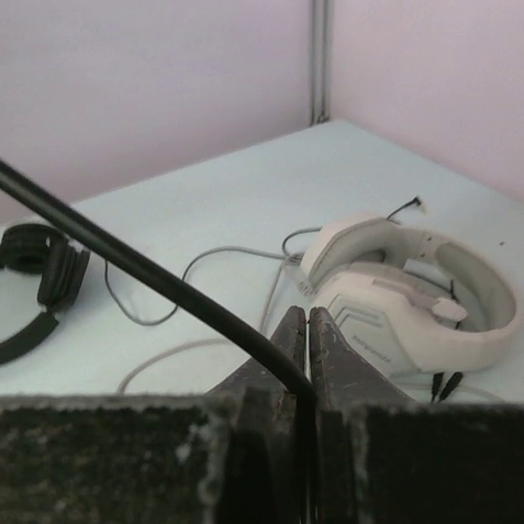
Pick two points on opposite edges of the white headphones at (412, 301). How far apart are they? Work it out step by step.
True size: about 19.4 cm
Edges: (317, 236), (497, 359)
Apparent size = sqrt((497 - 317)^2 + (359 - 236)^2) = 218 px
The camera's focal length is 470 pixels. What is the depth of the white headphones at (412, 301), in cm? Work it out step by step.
Depth = focal length * true size / apparent size = 470 * 19.4 / 218 = 41.8 cm
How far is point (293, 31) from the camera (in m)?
0.838
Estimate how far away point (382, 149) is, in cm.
80.3
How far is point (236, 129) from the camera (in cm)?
86.9
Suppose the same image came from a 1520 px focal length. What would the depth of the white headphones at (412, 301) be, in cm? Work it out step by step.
Depth = focal length * true size / apparent size = 1520 * 19.4 / 218 = 135.3 cm
